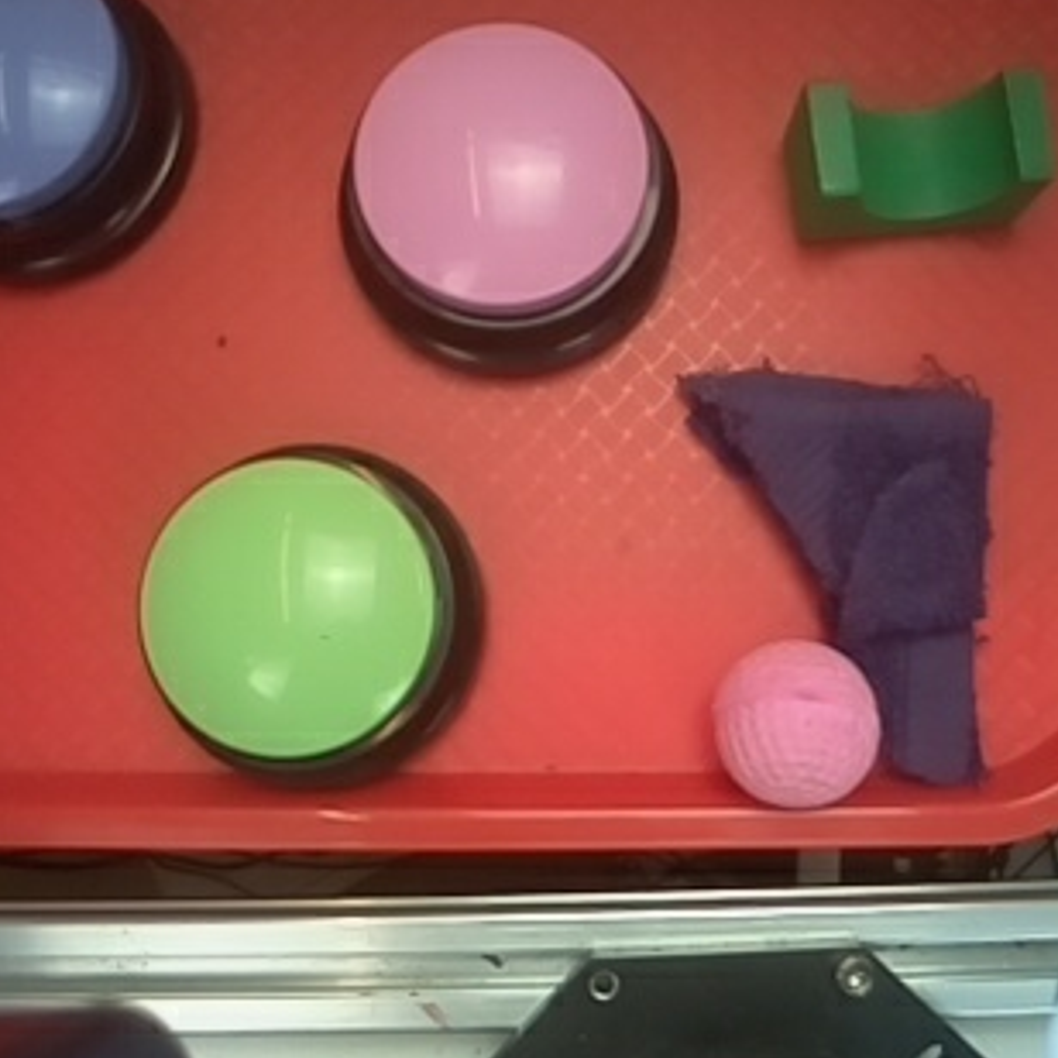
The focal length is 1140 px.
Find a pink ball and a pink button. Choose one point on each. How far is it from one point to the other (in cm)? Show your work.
Pink ball: pixel (795, 702), depth ≈ 26.4 cm
Pink button: pixel (499, 159), depth ≈ 26.4 cm
Gap across the image ≈ 14.5 cm
Depth gap = 26.4 - 26.4 = 0.0 cm
Distance = sqrt(gap across the image^2 + depth gap^2) = sqrt(14.5^2 + 0.0^2) = 14.5 cm
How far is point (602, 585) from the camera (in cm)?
29.7
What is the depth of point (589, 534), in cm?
29.8
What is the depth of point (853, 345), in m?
0.300
